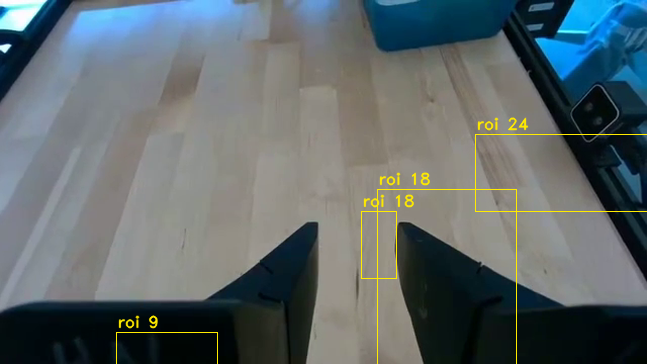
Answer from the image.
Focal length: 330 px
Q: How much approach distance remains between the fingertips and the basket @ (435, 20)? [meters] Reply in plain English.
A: 0.363 m forward.
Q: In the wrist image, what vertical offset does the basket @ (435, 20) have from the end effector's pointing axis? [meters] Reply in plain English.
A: 0.111 m up in the tool frame.
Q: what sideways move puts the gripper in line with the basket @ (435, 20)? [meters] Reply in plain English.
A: That's 0.127 m to the right.
